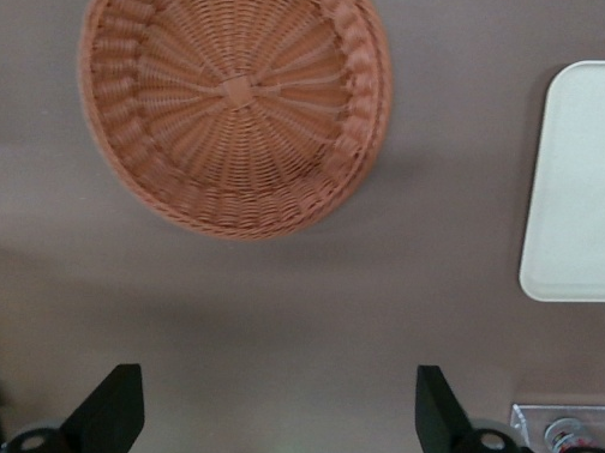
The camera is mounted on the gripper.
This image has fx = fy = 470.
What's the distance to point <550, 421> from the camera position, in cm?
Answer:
58.1
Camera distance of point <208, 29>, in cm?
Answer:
45.7
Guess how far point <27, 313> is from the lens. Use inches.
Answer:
23.2
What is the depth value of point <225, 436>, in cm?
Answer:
63.2
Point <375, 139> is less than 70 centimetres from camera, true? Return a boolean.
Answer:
True
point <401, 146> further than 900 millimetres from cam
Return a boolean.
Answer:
False
